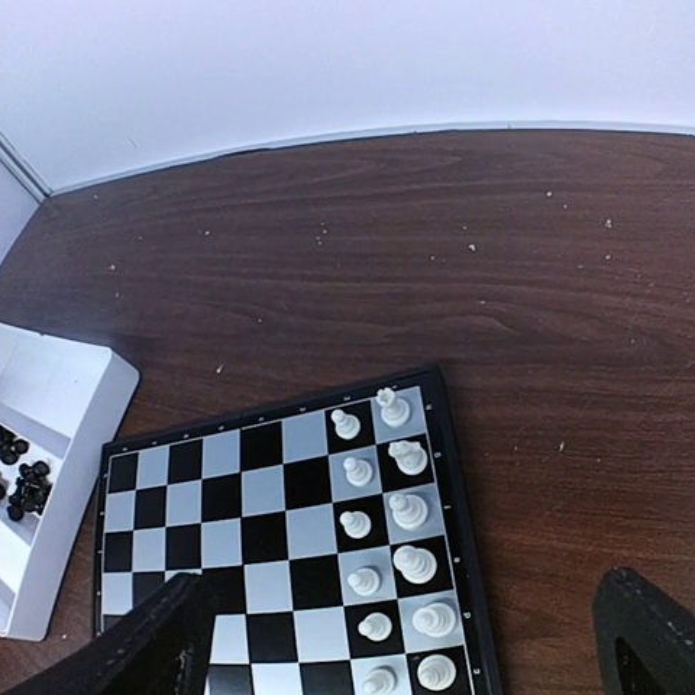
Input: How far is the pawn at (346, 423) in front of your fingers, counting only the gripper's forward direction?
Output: Around 0.189 metres.
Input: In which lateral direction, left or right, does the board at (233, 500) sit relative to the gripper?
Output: Left.
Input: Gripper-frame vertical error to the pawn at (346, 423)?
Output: Down: 0.076 metres.
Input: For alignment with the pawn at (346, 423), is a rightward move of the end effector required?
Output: No.
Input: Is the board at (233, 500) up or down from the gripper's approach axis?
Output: Down.
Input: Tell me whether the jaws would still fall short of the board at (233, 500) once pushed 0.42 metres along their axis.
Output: No.
